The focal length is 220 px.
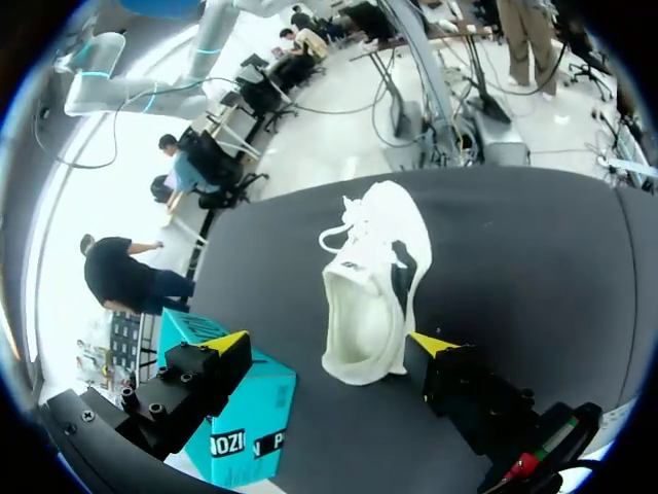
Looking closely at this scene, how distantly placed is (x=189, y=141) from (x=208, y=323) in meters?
1.851

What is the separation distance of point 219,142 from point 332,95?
169.0cm

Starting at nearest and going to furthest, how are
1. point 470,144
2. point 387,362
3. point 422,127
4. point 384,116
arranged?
point 387,362 < point 470,144 < point 422,127 < point 384,116

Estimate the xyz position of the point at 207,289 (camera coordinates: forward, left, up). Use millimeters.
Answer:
(653, 418, -128)

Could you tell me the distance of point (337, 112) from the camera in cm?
209.9

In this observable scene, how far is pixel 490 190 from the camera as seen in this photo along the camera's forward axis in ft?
0.850

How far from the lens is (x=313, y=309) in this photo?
377mm

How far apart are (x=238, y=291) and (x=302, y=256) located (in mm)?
232

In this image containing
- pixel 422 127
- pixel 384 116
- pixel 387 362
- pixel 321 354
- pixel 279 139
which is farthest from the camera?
pixel 279 139

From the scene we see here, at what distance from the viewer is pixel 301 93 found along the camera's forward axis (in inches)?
121.15

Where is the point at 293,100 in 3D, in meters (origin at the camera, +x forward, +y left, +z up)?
(3.105, 0.631, 2.670)

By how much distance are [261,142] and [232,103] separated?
2.723ft

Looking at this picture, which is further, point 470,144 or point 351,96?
point 351,96

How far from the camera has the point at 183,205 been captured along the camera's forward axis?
2.472 metres

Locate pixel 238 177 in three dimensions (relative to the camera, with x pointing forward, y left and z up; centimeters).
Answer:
(204.0, 95.8, 78.4)

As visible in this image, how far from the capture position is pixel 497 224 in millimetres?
241

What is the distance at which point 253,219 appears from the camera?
61.7 cm

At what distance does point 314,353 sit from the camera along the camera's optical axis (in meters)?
0.340

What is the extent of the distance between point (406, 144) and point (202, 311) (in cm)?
112.7

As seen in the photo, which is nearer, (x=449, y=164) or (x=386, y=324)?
(x=386, y=324)

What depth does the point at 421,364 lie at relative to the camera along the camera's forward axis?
0.082m

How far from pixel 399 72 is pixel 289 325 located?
270.1 centimetres
